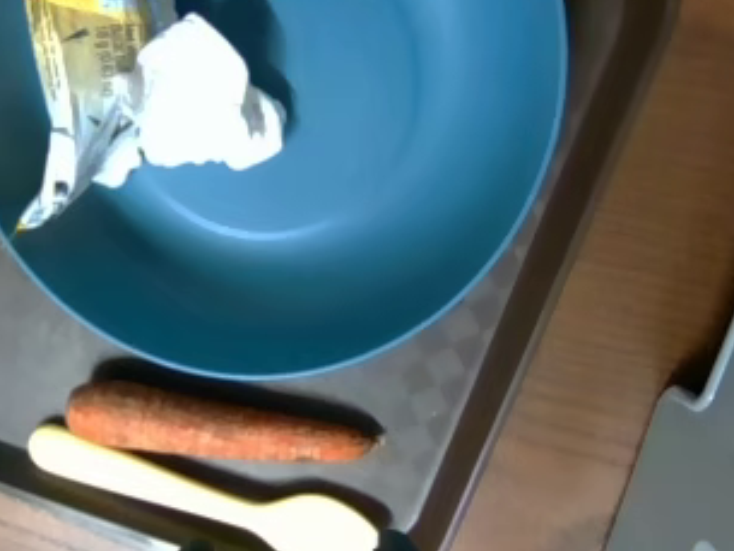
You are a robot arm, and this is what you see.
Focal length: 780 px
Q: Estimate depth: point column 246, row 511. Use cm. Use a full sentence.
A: The depth of point column 246, row 511 is 32.5cm.
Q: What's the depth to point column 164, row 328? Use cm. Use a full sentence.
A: The camera sees point column 164, row 328 at a depth of 28.2cm.
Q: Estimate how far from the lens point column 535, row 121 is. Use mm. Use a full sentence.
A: From where the picture was taken, point column 535, row 121 is about 259mm away.
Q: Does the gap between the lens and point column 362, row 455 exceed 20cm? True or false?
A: True.
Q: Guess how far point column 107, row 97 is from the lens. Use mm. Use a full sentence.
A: In camera coordinates, point column 107, row 97 has a depth of 246mm.
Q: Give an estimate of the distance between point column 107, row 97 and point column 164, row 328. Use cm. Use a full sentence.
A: Point column 164, row 328 lies at a distance from point column 107, row 97 of about 8.5cm.
